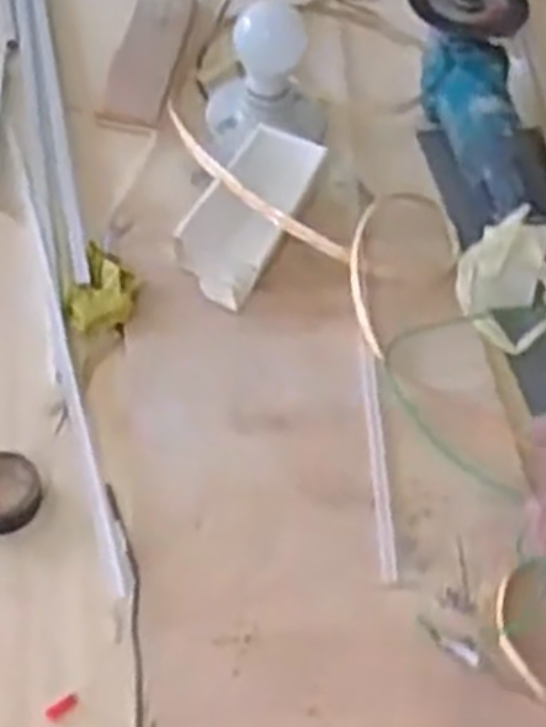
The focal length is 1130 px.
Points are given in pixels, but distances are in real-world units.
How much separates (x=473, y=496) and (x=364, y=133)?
0.384 metres

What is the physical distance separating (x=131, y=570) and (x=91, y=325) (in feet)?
0.634

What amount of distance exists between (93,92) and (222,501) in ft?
1.298

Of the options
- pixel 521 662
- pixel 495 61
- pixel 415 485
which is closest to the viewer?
pixel 521 662

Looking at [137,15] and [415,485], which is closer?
[415,485]

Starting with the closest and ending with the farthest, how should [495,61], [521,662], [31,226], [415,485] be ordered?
[521,662]
[415,485]
[31,226]
[495,61]

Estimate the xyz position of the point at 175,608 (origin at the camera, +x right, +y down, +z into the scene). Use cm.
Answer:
(-5.7, 14.4, 65.2)

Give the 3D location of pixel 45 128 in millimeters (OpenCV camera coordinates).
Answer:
(-180, -185, 901)

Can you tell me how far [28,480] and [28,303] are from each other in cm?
16.0

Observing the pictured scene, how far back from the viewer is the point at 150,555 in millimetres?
672

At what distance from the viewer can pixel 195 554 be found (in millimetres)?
677

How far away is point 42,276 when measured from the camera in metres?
0.810

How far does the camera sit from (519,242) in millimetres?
793

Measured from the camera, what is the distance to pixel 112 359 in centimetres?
77.0

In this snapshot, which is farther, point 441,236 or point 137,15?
point 137,15

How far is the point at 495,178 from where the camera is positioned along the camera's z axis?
87.0cm

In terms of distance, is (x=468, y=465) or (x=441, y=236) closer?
(x=468, y=465)

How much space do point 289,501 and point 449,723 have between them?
17.0 centimetres

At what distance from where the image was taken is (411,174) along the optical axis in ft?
3.145

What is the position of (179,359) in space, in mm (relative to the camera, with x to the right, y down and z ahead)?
(-64, -3, 776)

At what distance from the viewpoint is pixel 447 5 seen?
943mm

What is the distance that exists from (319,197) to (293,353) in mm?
169

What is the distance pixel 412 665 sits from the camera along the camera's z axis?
0.638 m
